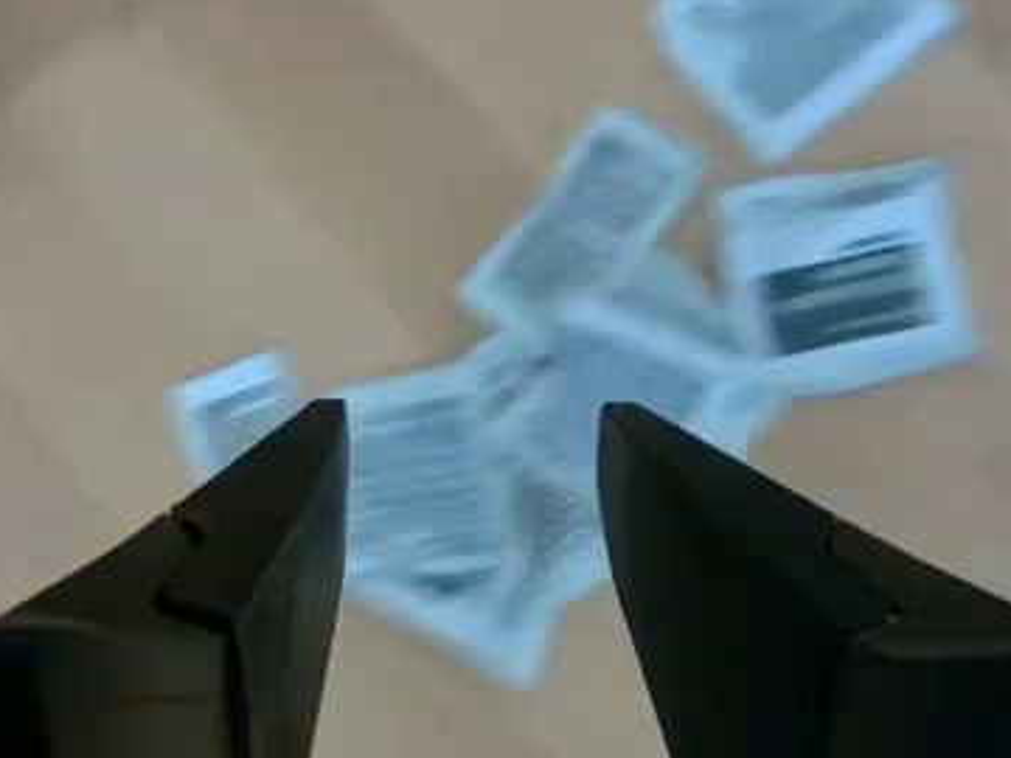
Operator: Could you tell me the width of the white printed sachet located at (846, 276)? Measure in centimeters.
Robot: 4.8 cm.
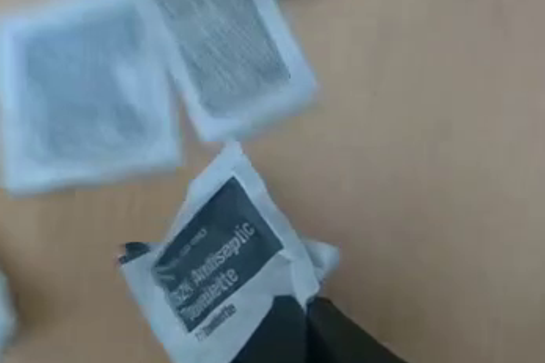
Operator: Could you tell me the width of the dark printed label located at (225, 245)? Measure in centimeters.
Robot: 2.1 cm.
